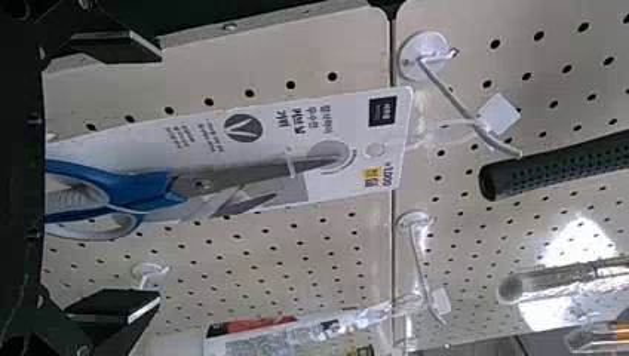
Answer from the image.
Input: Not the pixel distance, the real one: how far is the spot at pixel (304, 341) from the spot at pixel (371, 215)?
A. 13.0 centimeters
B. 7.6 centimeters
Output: A
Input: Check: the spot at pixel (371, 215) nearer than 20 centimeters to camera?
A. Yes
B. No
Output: B
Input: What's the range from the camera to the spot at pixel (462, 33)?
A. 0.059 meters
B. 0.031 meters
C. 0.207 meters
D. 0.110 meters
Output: C
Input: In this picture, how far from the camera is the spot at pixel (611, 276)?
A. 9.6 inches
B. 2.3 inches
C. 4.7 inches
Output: A
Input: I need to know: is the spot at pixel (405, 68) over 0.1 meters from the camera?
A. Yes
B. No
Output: A
